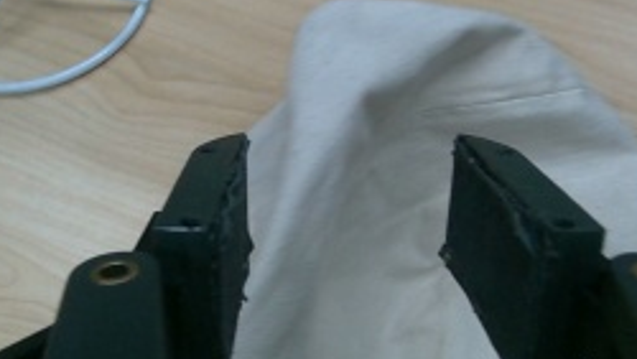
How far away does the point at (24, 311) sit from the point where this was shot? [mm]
234mm.
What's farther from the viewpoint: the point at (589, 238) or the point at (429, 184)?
The point at (429, 184).
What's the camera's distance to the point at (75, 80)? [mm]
288mm.
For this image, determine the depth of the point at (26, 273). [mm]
242mm.
